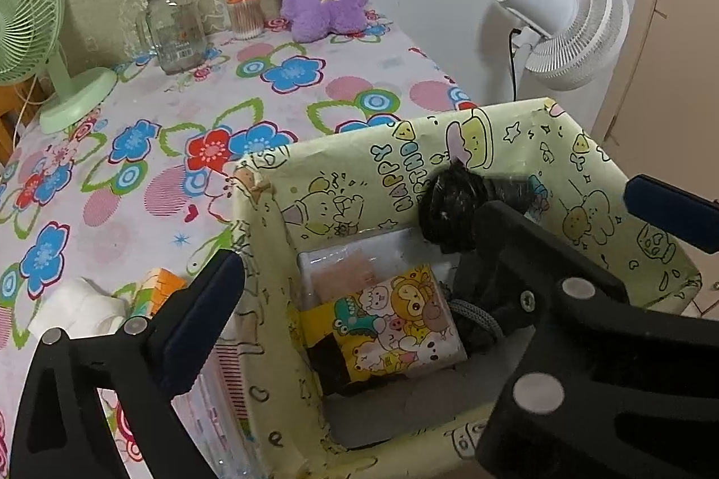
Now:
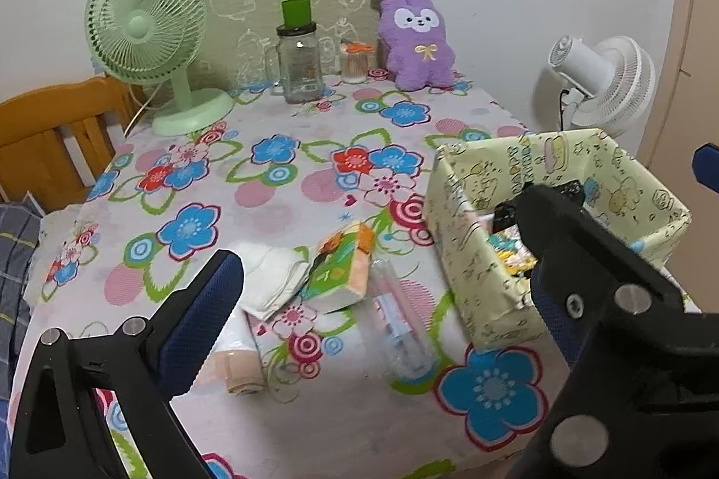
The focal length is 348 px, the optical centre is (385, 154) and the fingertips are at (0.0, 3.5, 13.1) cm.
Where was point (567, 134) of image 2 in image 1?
[491, 113]
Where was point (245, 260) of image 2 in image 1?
[64, 313]
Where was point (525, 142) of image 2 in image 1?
[406, 134]
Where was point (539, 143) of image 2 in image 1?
[436, 133]
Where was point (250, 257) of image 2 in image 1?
[67, 308]
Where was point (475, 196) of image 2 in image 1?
[329, 222]
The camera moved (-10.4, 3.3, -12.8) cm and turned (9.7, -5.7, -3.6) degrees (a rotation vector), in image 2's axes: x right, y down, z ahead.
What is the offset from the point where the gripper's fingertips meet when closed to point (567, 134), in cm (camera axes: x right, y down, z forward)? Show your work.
Same point in image 1: (491, 113)
Lens distortion: large, but it has little effect on this depth
With the camera's turn undone = (491, 113) rotated by (-9.7, 5.7, 3.6) degrees = (530, 180)
Disparity in y = 180 - 134 = 46 px
Pixels from centre = 180 - 154 = 26 px
Depth = (focal length * move down - pixels from centre * move ahead) / disparity = (348 * 3.3 - 26 * (-12.8)) / 46 = (1148.4 - (-332.8)) / 46 = 1481.2 / 46 = 32.2 cm
Right of the camera: about 18.7 cm
Down from the camera: about -2.0 cm
Offset = (right, down, depth) - fingertips = (18.7, -2.0, 32.2) - (0.0, 3.5, 13.1) = (18.7, -5.5, 19.1) cm
Between the fingers? no
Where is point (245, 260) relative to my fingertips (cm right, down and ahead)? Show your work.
Same point in image 1: (64, 313)
Lens distortion: too large to triangulate
Depth: about 28.2 cm
Right of the camera: about -12.4 cm
Down from the camera: about 9.4 cm
Offset = (right, down, depth) - fingertips = (-12.4, 9.4, 28.2) - (0.0, 3.5, 13.1) = (-12.4, 5.9, 15.1) cm
Between the fingers? no
